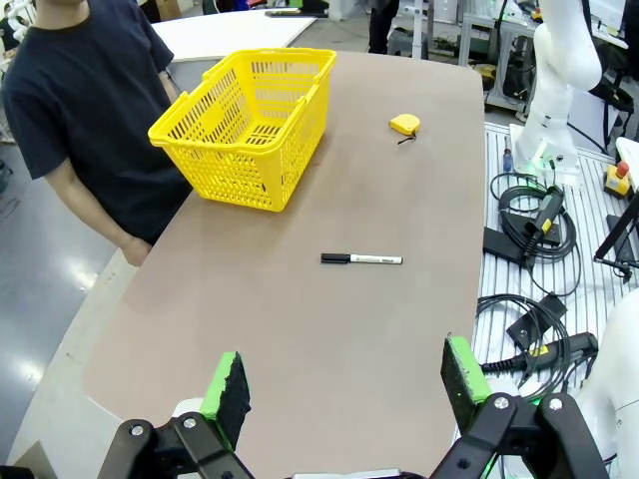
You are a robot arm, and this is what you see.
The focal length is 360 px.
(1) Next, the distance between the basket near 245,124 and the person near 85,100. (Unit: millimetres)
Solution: 386 millimetres
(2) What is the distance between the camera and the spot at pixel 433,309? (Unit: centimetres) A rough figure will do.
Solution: 54 centimetres
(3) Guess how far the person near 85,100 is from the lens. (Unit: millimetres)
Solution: 619 millimetres
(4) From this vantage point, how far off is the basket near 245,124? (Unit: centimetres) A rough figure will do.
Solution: 83 centimetres
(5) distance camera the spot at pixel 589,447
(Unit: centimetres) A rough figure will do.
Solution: 6 centimetres
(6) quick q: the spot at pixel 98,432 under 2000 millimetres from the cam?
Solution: yes
